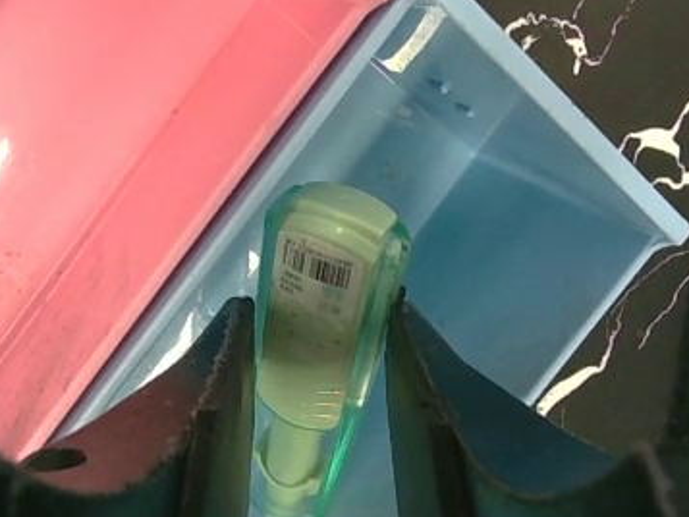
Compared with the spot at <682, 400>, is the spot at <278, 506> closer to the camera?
yes

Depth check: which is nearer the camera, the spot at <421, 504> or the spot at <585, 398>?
spot at <421, 504>

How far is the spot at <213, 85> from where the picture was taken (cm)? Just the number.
17.1

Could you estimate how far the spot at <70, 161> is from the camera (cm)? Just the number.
17.4

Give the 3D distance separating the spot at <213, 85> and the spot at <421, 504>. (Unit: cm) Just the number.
11.3

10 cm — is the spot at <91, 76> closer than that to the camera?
no

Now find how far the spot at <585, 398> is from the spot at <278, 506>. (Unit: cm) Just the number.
12.9

